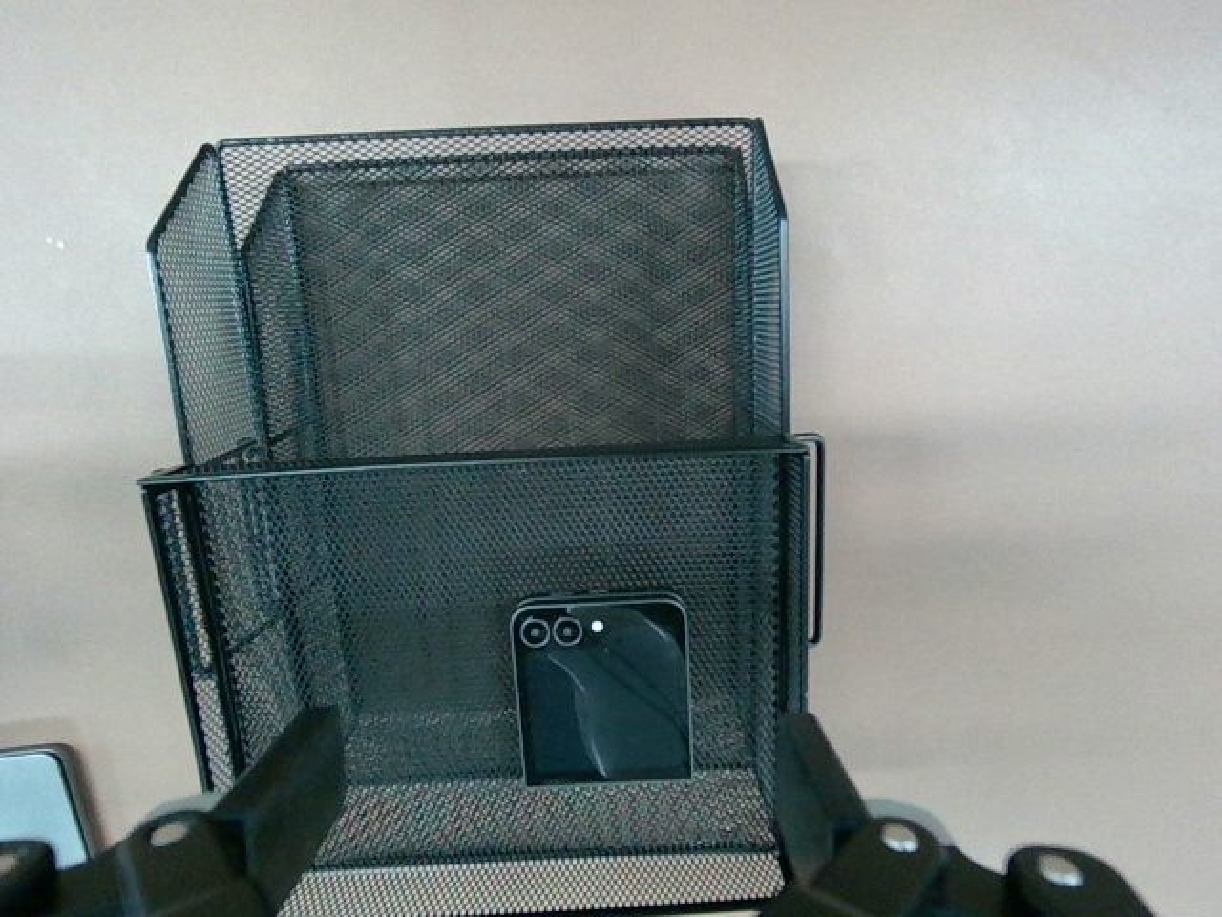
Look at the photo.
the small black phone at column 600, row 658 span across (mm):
70
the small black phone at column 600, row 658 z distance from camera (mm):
300
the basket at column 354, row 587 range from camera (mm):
435
